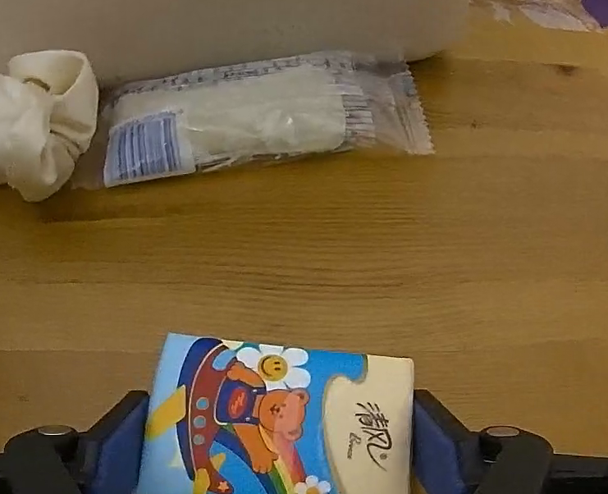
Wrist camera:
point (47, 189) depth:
19.5 cm
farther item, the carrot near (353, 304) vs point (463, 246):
Not in frame
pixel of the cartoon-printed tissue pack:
(277, 434)
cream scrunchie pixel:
(23, 122)
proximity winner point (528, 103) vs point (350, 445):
Point (350, 445)
